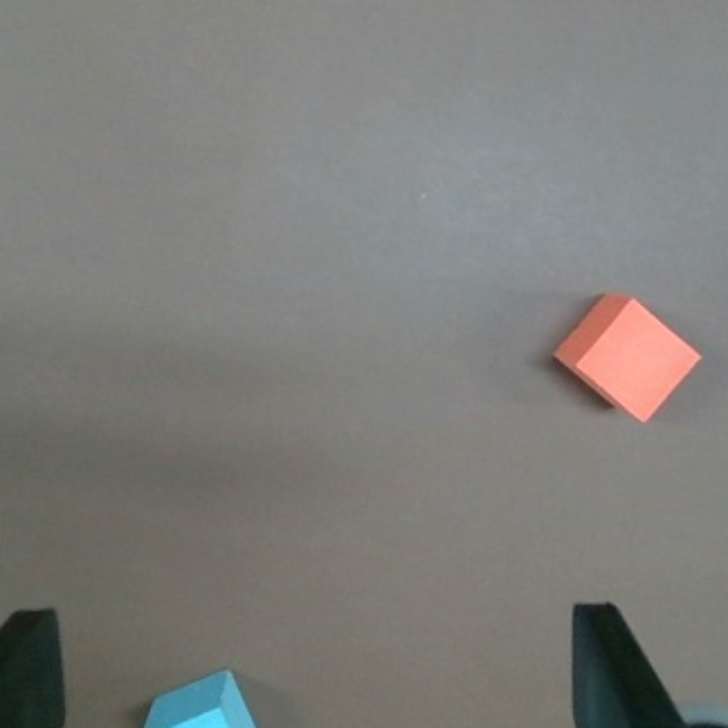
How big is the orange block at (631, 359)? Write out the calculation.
True span ≈ 7.5 cm
Edges: (584, 319), (670, 392)
Span in the image = √((670 - 584)² + (392 - 319)²) = 113 px
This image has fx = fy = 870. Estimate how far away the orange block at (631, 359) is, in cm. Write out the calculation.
Depth = focal length × true span / span in the image = 870 × 7.5 / 113 = 57.7 cm
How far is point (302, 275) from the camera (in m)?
0.619
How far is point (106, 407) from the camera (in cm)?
62.0
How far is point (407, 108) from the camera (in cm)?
61.6
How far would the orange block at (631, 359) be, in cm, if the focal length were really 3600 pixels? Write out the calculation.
Depth = focal length × true span / span in the image = 3600 × 7.5 / 113 = 238.9 cm
